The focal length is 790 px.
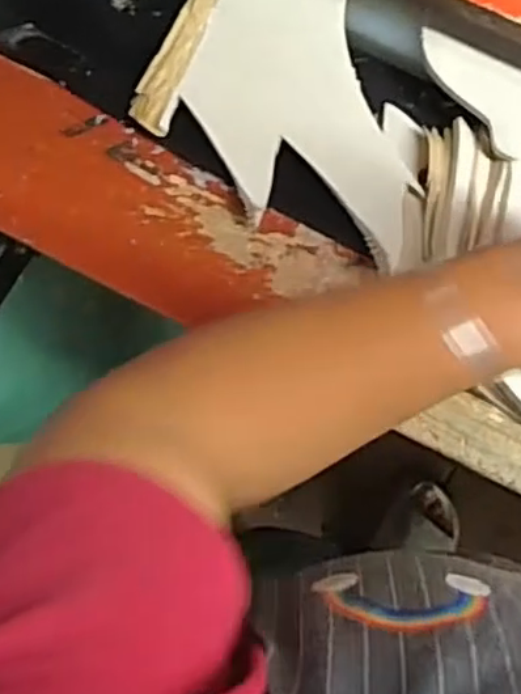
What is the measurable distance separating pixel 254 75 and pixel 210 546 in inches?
13.72

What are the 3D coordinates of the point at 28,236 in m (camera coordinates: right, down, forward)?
(-0.162, -0.077, 0.542)

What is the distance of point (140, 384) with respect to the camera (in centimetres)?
36.9

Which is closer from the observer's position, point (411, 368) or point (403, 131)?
point (411, 368)

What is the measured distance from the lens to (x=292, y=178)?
53.3cm

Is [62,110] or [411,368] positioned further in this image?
[62,110]

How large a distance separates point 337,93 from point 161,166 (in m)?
0.13

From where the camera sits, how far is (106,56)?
553 millimetres

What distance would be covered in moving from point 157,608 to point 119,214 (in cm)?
33.1

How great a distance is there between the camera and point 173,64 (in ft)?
1.76

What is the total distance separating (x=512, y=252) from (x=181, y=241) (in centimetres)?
25.2

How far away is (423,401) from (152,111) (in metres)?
0.28

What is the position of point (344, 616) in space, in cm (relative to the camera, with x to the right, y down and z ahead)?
(2.9, 9.4, 29.1)

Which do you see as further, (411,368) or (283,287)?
(283,287)

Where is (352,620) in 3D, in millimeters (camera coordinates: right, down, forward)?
(32, 94, 287)

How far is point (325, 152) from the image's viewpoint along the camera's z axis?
0.53m

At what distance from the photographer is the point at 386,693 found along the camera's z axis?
0.829 feet

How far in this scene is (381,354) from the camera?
1.242ft

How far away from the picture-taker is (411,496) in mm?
1326

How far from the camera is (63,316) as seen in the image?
0.97 m

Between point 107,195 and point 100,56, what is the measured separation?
107 mm
